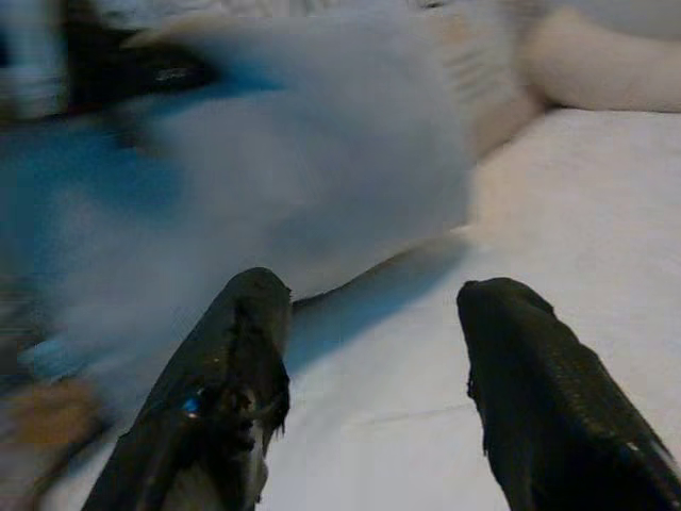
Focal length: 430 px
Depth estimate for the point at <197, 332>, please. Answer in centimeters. About 7.4 centimeters.
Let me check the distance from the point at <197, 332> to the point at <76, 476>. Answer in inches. I'd say 12.7 inches.
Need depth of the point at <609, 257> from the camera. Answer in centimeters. I'd estimate 42.4 centimeters.
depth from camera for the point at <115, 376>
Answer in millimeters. About 301 millimeters from the camera.
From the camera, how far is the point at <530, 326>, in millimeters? Roughly 73 millimeters from the viewpoint.
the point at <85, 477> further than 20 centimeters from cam yep
